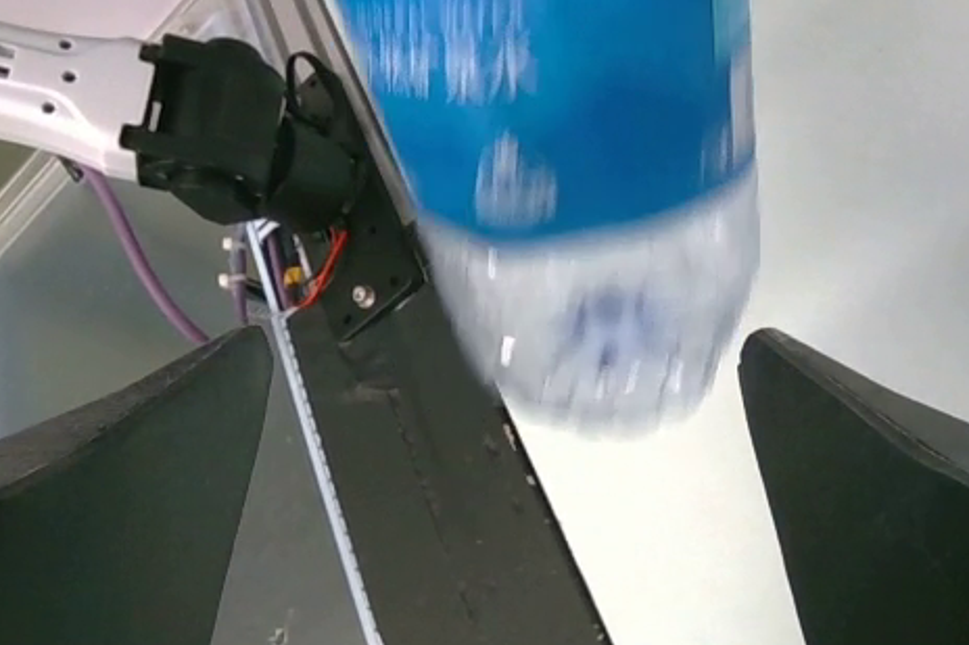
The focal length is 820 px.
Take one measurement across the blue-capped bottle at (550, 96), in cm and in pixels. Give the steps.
Real span ≈ 5.6 cm
Edge pixels: (396, 152), (748, 26)
Apparent span = √((748 - 396)² + (152 - 26)²) = 374 px
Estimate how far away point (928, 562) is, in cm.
8.2
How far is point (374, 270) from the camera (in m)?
0.50
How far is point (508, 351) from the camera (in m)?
0.14
